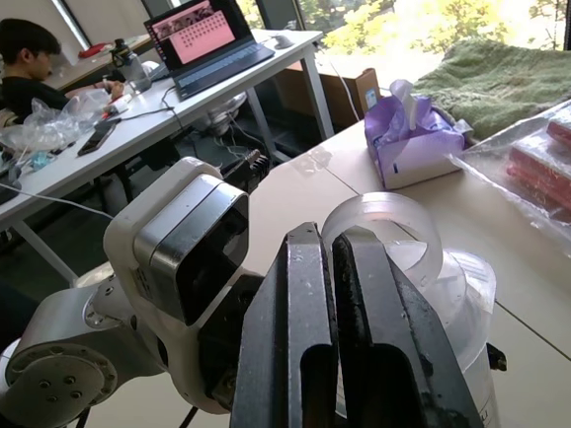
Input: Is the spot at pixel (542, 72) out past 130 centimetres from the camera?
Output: No
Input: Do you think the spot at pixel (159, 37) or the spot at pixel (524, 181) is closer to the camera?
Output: Going with the spot at pixel (524, 181).
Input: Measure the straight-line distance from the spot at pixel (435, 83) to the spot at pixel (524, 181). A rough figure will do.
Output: It's about 26 centimetres.
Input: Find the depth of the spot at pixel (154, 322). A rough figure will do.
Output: It's 15 centimetres away.
